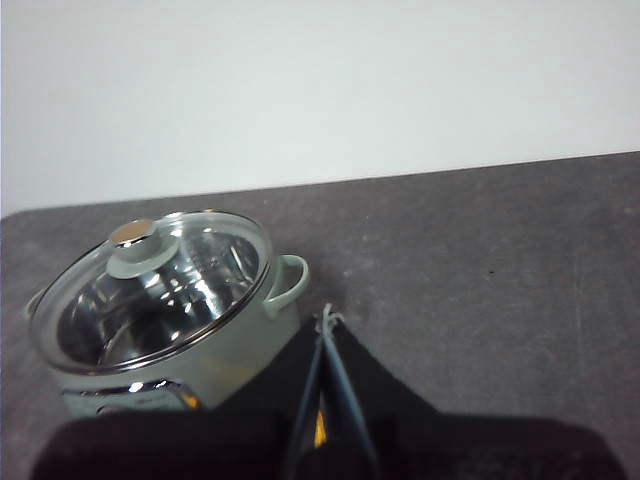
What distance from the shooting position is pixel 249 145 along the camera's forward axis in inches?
32.44

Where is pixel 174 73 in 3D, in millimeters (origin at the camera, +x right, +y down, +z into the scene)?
(-258, -278, 763)

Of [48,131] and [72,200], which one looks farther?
[72,200]

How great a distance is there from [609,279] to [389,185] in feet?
1.221

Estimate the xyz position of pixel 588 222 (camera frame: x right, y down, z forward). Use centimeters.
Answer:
(34.2, -2.1, 59.6)

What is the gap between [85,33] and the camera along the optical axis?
2.451 feet

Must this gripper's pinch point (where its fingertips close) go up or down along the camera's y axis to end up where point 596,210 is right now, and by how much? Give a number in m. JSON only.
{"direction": "up", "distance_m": 0.068}

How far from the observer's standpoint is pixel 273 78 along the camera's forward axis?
74.0 cm

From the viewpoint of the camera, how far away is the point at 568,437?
56 millimetres

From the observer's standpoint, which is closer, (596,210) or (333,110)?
(596,210)

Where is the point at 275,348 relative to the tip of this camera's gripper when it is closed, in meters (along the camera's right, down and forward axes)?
(-0.052, 0.077, 0.315)

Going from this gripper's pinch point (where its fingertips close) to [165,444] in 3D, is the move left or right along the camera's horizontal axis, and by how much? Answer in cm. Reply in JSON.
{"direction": "left", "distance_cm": 2.0}

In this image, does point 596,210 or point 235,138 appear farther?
point 235,138

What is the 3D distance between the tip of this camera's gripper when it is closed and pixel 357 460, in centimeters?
4.5

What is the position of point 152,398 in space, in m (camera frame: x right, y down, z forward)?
(-0.142, 0.130, 0.368)

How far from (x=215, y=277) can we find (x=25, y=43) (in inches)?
23.08

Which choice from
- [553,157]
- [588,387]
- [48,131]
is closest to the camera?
[588,387]

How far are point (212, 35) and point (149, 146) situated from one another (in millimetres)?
259

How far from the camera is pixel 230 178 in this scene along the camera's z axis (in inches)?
34.47

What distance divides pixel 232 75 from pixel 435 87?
0.330 meters

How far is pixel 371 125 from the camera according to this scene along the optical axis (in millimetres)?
762

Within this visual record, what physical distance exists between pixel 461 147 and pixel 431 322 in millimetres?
368

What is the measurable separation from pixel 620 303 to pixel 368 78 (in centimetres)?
46.8

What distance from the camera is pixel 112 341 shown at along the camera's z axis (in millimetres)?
496

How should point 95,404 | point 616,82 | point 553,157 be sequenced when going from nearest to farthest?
point 95,404
point 616,82
point 553,157

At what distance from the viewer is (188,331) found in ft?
1.790

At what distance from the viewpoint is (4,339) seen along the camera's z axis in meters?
0.641
